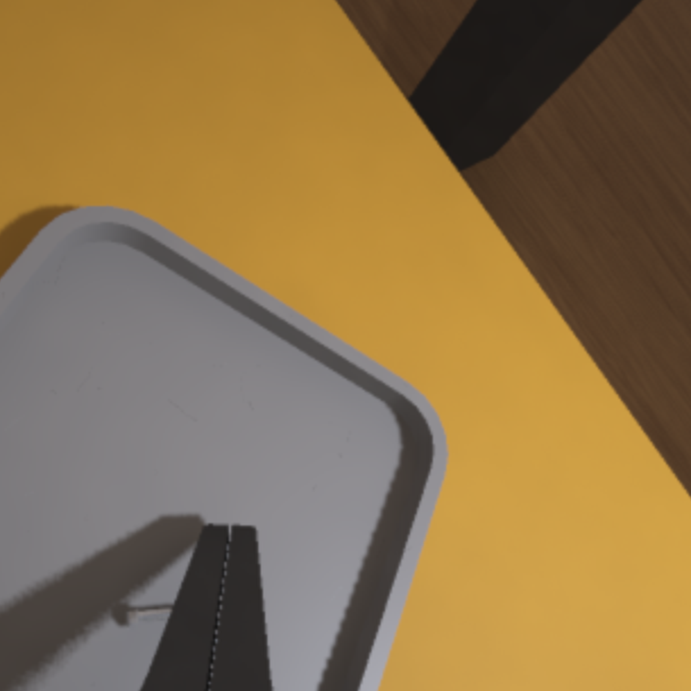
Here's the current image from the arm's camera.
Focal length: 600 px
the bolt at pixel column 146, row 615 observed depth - 13 cm.
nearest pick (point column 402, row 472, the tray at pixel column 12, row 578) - The tray at pixel column 12, row 578.
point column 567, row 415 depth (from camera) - 24 cm.
